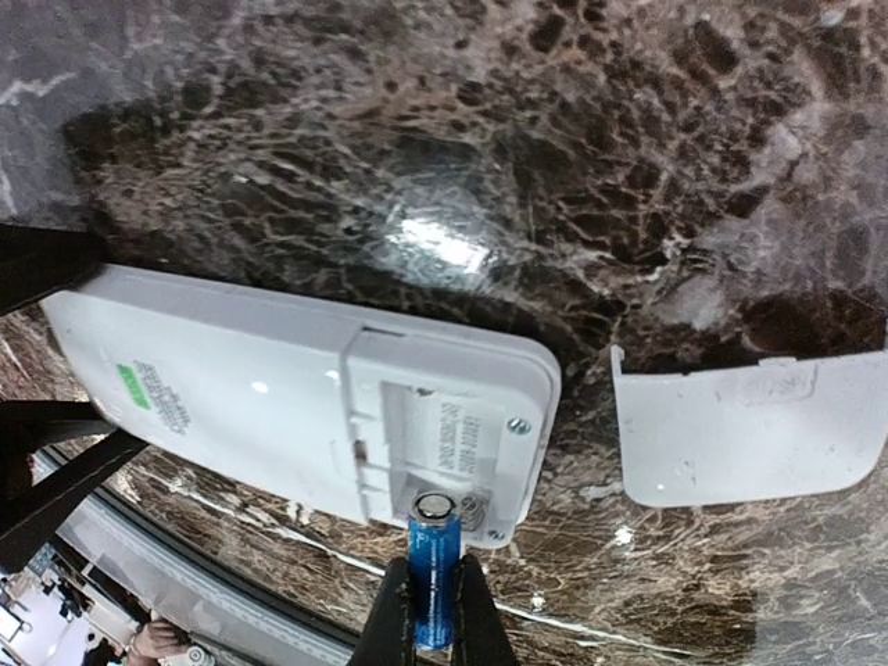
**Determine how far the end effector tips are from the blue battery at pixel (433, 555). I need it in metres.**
approx. 0.016 metres

